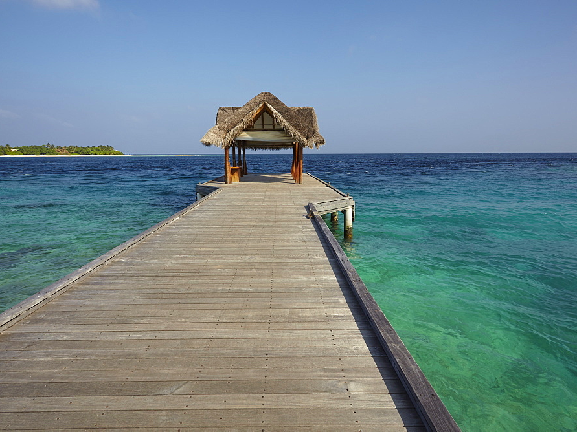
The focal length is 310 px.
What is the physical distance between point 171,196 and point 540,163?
73910 mm

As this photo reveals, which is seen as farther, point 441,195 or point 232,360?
point 441,195

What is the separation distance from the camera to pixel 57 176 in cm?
3694

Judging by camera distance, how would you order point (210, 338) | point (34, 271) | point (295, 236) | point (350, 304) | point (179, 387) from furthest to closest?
point (34, 271)
point (295, 236)
point (350, 304)
point (210, 338)
point (179, 387)

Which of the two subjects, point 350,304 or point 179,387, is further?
point 350,304

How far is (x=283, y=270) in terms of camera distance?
476cm

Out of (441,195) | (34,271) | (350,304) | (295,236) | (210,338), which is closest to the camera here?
(210,338)

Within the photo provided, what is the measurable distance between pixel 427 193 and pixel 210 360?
22.7 m

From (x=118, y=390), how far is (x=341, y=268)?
10.5 feet

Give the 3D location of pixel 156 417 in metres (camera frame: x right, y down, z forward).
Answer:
(-0.92, 1.40, 2.13)

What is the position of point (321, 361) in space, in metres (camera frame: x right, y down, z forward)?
(0.29, 1.27, 2.70)

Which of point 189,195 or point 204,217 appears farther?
point 189,195

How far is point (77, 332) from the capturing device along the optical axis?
10.1 feet

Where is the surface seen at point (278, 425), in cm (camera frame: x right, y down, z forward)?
(-7, 142, 208)

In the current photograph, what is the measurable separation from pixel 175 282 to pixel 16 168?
221ft

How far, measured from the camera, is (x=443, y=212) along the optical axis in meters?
15.6

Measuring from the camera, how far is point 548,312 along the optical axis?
6.22 metres

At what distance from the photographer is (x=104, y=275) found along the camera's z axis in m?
4.50

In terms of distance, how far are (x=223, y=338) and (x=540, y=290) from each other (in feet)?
25.1

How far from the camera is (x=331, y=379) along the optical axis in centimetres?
248

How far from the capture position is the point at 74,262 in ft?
28.1

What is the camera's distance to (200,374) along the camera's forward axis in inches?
99.7

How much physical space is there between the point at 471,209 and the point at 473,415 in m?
14.5
